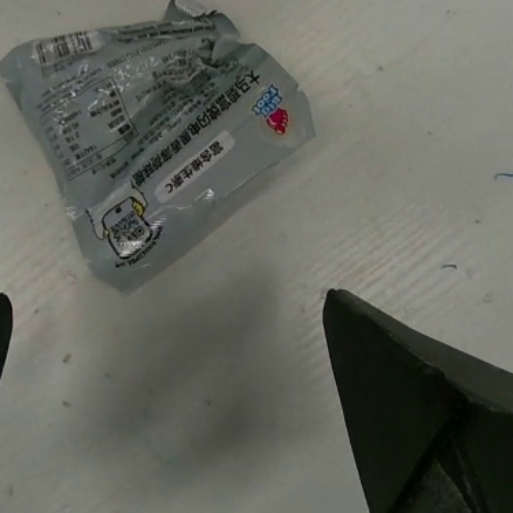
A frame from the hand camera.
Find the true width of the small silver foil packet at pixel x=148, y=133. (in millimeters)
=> 85
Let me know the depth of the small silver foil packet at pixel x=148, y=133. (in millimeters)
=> 179
